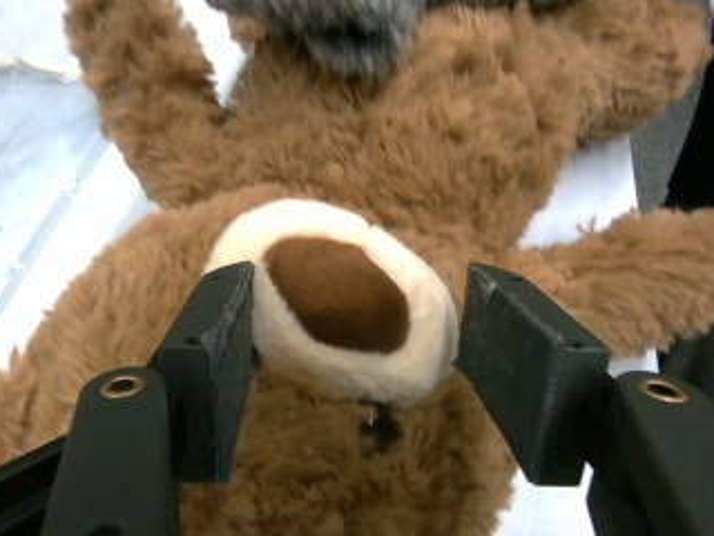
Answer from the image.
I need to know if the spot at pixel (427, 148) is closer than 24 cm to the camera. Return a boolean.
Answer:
True
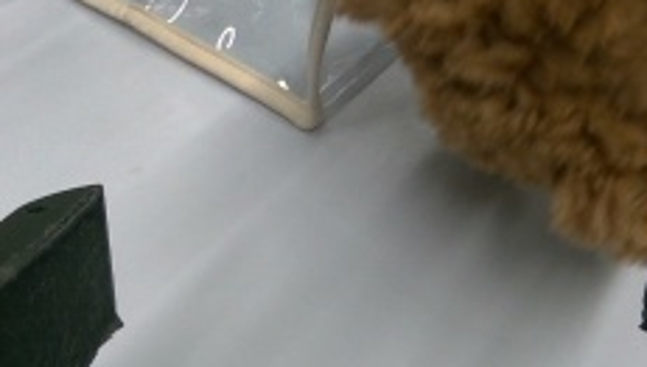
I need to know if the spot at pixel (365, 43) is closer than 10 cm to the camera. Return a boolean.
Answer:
False
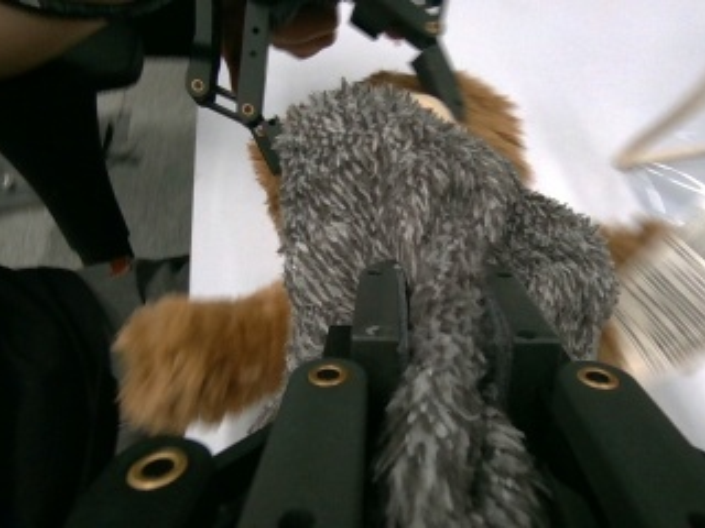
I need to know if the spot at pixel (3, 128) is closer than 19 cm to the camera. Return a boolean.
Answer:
False
